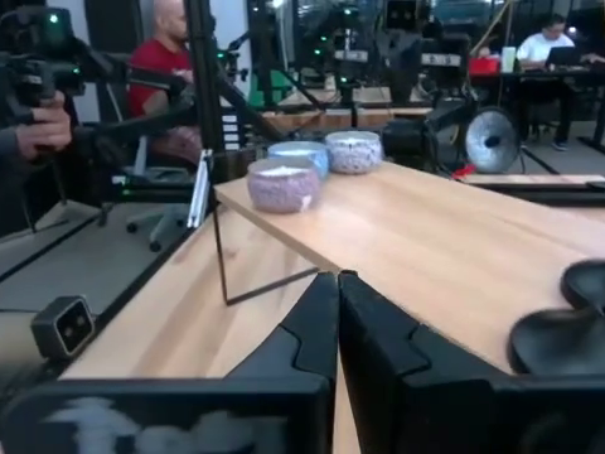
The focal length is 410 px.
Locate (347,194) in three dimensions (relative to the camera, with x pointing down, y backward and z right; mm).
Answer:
(-30, -386, 42)

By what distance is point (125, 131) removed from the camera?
842 mm

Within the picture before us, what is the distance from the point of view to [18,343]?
699 millimetres

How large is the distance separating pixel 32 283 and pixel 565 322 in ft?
8.341

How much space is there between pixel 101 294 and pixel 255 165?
6.475 feet

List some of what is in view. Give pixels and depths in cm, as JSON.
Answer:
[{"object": "table", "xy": [434, 233], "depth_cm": 30.0}]

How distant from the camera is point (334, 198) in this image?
1.237 feet

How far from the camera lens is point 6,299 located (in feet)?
6.708

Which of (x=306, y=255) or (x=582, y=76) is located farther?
(x=582, y=76)

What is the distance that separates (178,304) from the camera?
19.30 inches

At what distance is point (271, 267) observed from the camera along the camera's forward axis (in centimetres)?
56.0

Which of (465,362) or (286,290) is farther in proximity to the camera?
(286,290)

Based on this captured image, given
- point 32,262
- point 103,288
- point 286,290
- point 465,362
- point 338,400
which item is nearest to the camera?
point 465,362

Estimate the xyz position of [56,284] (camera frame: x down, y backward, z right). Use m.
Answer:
(0.300, -2.152, -1.291)

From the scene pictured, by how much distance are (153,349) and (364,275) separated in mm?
267

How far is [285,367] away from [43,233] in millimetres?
3212

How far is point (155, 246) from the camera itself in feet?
8.070

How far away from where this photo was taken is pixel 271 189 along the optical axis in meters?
0.336
